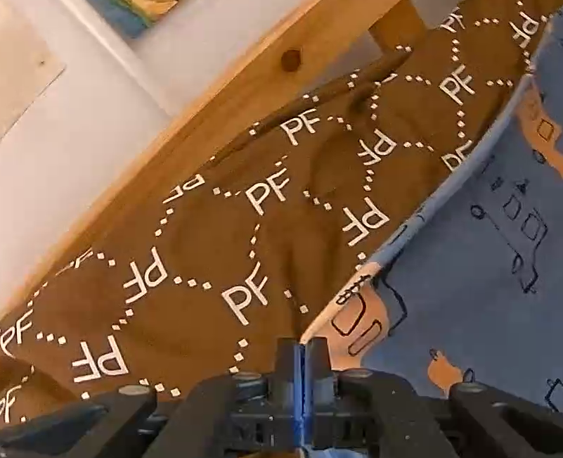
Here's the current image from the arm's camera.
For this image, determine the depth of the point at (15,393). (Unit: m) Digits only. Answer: 0.284
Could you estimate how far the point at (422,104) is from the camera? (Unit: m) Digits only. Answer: 0.399
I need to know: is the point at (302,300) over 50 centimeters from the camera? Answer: No
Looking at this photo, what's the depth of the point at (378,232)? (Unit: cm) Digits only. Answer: 33.9
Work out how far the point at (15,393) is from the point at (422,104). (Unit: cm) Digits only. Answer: 36.4
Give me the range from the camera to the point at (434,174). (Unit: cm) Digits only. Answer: 36.6
